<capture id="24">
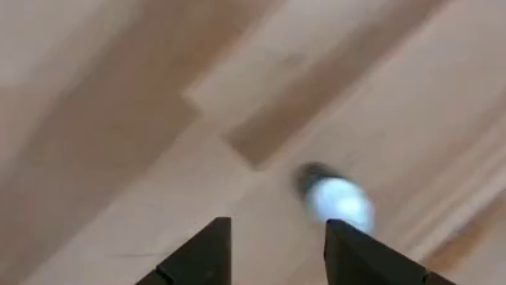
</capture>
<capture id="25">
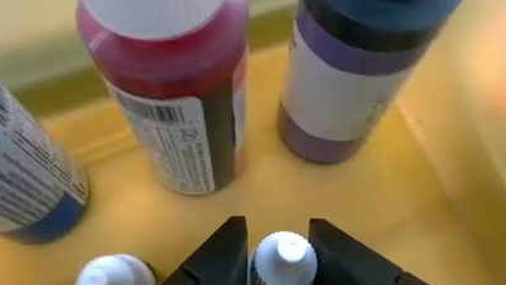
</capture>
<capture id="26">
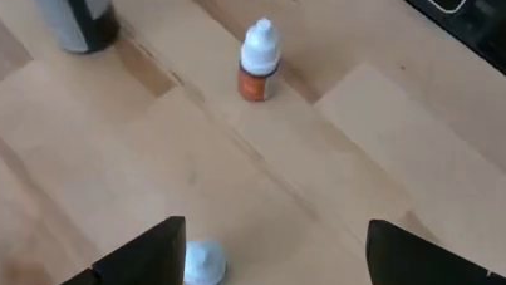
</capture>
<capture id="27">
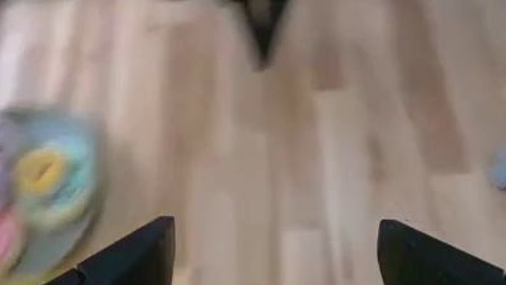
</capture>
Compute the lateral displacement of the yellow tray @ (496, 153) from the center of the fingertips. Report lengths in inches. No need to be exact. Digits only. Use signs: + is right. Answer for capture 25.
+3

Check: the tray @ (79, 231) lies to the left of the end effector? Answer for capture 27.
yes

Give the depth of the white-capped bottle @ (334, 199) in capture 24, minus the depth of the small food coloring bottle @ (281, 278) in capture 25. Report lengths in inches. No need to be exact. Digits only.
2

